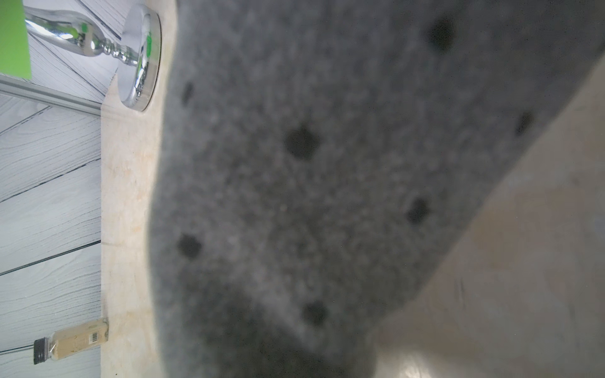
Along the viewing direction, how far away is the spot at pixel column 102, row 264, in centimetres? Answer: About 52.4 cm.
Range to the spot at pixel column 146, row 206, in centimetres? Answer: I'd estimate 32.9 cm.
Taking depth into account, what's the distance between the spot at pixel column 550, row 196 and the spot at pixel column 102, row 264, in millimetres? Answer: Around 746 mm.
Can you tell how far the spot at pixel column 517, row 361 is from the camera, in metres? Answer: That's 0.075 m.
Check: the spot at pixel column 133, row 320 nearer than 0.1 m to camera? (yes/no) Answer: no
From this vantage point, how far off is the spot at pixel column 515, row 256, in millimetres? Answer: I'd estimate 76 mm.
